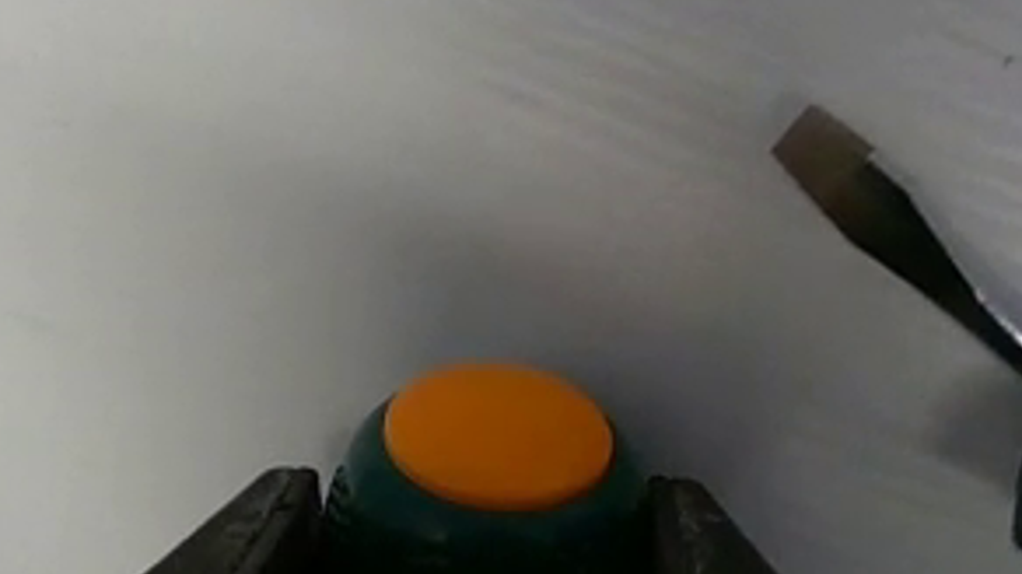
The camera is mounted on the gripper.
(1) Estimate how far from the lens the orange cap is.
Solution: 13.2 cm.
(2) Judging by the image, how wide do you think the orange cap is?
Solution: 2.2 cm.
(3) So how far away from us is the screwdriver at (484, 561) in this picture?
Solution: 12.5 cm.
